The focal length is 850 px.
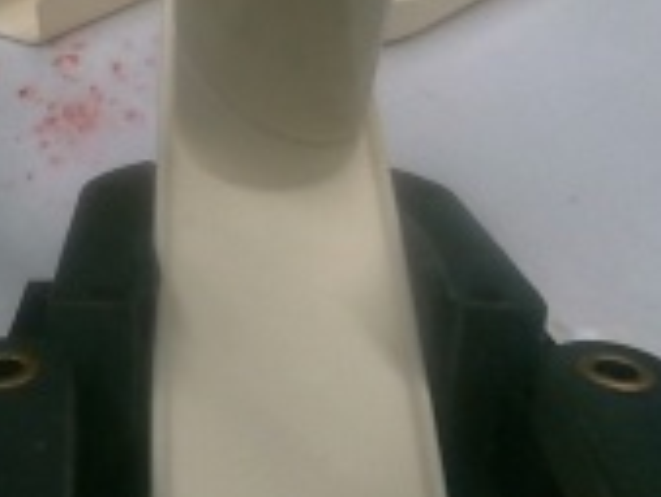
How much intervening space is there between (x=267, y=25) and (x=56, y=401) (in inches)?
1.69

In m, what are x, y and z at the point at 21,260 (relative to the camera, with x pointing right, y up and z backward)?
(-0.081, -0.003, -0.213)

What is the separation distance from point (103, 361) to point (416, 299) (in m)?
0.034

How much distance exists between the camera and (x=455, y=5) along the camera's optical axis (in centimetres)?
28.9

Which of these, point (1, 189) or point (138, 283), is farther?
point (1, 189)

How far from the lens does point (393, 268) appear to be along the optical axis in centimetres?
9.4

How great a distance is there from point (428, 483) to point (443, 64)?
0.711 feet

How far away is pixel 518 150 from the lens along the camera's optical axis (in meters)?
0.257

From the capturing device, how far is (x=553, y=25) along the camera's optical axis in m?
0.298

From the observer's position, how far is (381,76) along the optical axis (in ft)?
0.897

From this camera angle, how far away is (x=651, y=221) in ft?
0.801

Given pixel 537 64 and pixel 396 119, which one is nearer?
pixel 396 119

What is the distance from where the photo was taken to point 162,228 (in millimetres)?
94

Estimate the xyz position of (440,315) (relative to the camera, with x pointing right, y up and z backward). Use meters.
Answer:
(0.010, -0.006, -0.087)

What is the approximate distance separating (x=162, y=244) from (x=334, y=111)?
0.081ft

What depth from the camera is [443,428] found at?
3.39 inches

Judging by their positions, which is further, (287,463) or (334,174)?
(334,174)

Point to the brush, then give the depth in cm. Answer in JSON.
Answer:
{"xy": [283, 37], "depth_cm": 8.7}
